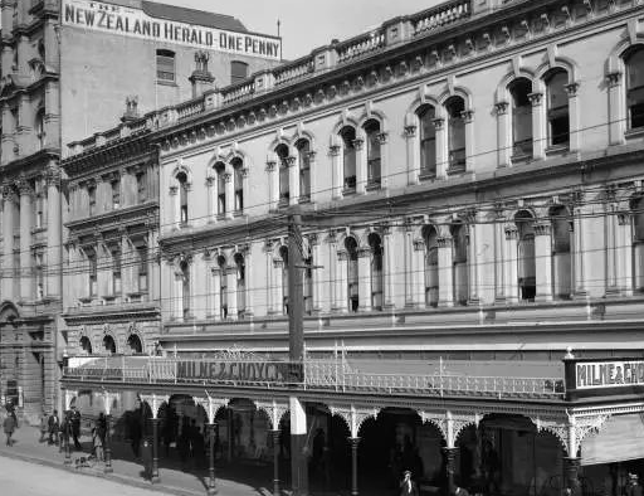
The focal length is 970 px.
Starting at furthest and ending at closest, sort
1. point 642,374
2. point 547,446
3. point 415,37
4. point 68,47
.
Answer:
point 68,47 > point 415,37 > point 547,446 > point 642,374

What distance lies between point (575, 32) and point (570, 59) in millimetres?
731

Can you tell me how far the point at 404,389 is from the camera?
76.8 feet

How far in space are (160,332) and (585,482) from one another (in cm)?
2482

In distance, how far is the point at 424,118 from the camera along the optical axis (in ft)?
101

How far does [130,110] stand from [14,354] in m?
16.4

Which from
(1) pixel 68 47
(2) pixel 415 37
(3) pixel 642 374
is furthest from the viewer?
(1) pixel 68 47

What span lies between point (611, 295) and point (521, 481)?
5.60 metres

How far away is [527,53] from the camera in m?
26.9

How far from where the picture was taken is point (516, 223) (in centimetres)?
2728

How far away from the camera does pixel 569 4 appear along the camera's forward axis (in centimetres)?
2552

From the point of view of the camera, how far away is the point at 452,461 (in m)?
21.7

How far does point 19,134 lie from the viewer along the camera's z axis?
5751cm

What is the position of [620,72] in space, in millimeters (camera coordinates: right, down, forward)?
(7588, -4461, 24312)

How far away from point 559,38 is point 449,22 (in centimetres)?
459

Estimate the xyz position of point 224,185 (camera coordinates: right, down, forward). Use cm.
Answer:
(-403, -259, 4058)

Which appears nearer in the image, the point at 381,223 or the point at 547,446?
the point at 547,446

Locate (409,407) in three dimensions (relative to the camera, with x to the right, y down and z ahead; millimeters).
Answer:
(2100, 3820, 23239)

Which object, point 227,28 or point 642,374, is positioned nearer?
point 642,374

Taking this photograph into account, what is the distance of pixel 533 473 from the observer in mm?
25263

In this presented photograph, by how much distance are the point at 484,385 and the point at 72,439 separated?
2763cm

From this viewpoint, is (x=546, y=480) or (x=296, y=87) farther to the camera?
(x=296, y=87)

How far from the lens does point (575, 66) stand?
1002 inches
